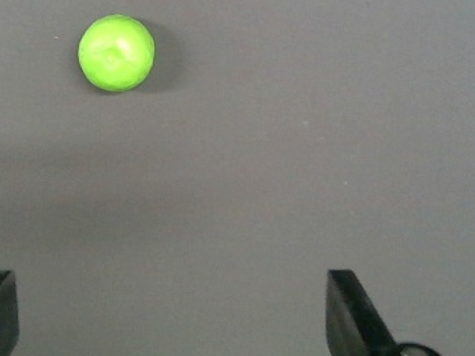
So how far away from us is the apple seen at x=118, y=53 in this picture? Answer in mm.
about 505 mm
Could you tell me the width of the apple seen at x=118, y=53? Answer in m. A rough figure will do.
about 0.08 m
